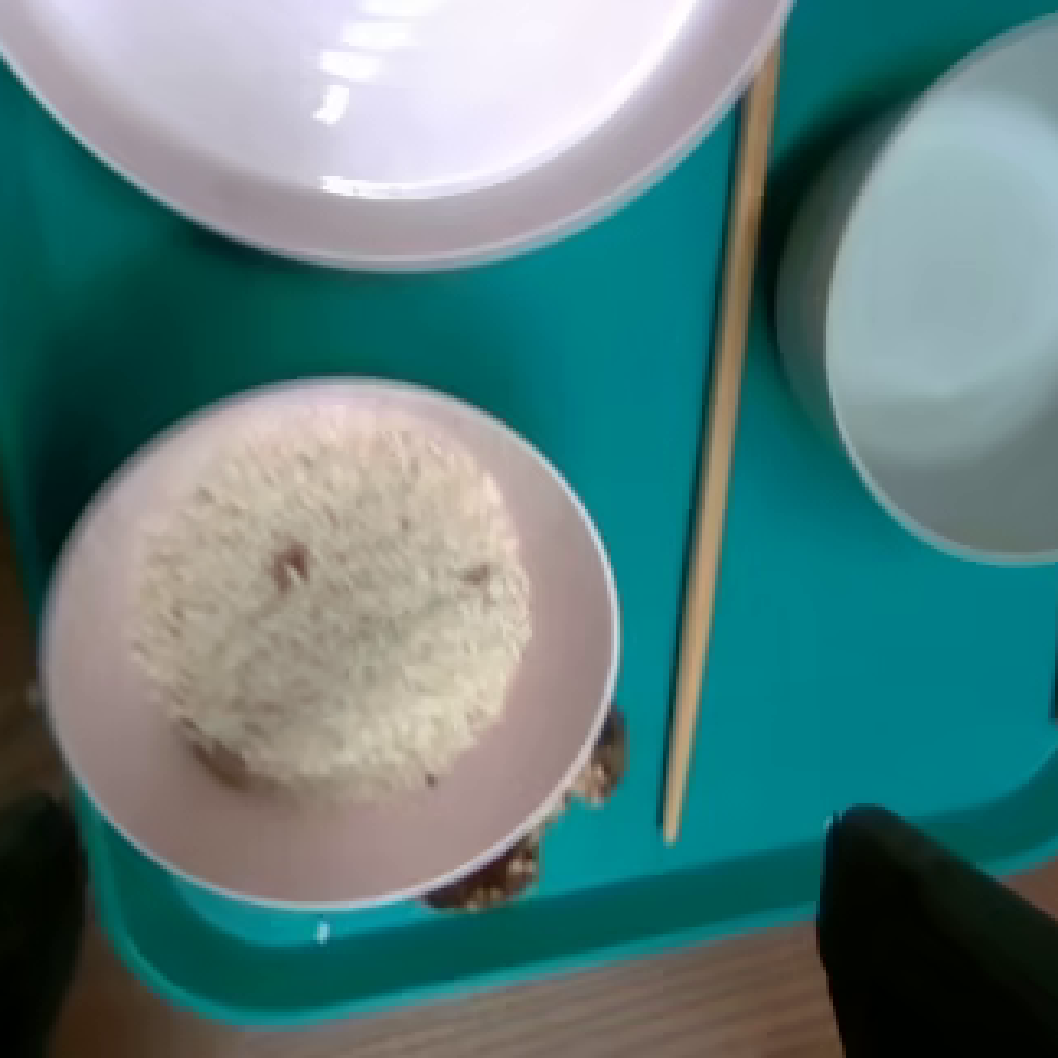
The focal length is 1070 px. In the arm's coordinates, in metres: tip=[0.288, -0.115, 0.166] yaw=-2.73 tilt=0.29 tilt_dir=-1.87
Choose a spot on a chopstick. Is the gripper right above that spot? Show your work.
Chopstick: pixel (755, 138)
Spot straight below the gripper: (323, 458)
Error right in the image ≈ 0.104 m
Error up in the image ≈ 0.073 m
Image right, in the arm's axes = (cos(yaw), sin(yaw)) = (cos(-2.73), sin(-2.73)) = (-0.916, -0.400)
Image up, in the arm's axes = (-sin(yaw), cos(yaw)) = (0.400, -0.916)
Move = error right · image right + error up · image up = 0.104 · (-0.916, -0.400) + 0.073 · (0.400, -0.916) = (-0.066, -0.108) m
Target = tip + move = (0.288, -0.115) + (-0.066, -0.108) = (0.222, -0.223) m
Length of the move = √((-0.066)² + (-0.108)²) = 0.127 m
Lined up (within 0.02 m)? 0.127 ≥ 0.02, so no
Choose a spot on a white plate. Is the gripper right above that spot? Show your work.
White plate: pixel (393, 66)
Spot straight below the gripper: (323, 458)
Error right in the image ≈ 0.017 m
Error up in the image ≈ 0.087 m
Image right, in the arm's axes = (cos(yaw), sin(yaw)) = (cos(-2.73), sin(-2.73)) = (-0.916, -0.400)
Image up, in the arm's axes = (-sin(yaw), cos(yaw)) = (0.400, -0.916)
Move = error right · image right + error up · image up = 0.017 · (-0.916, -0.400) + 0.087 · (0.400, -0.916) = (0.019, -0.086) m
Target = tip + move = (0.288, -0.115) + (0.019, -0.086) = (0.307, -0.201) m
Length of the move = √(0.019² + (-0.086)²) = 0.088 m
Lined up (within 0.02 m)? 0.088 ≥ 0.02, so no
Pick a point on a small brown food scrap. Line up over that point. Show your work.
Small brown food scrap: pixel (507, 876)
Spot straight below the gripper: (323, 458)
Error right in the image ≈ 0.041 m
Error up in the image ≈ -0.103 m
Image right, in the arm's axes = (cos(yaw), sin(yaw)) = (cos(-2.73), sin(-2.73)) = (-0.916, -0.400)
Image up, in the arm's axes = (-sin(yaw), cos(yaw)) = (0.400, -0.916)
Move = error right · image right + error up · image up = 0.041 · (-0.916, -0.400) + (-0.103) · (0.400, -0.916) = (-0.079, 0.078) m
Target = tip + move = (0.288, -0.115) + (-0.079, 0.078) = (0.209, -0.037) m
Length of the move = √((-0.079)² + 0.078²) = 0.111 m
Lined up to begin with (within 0.02 m)? 0.111 ≥ 0.02, so no
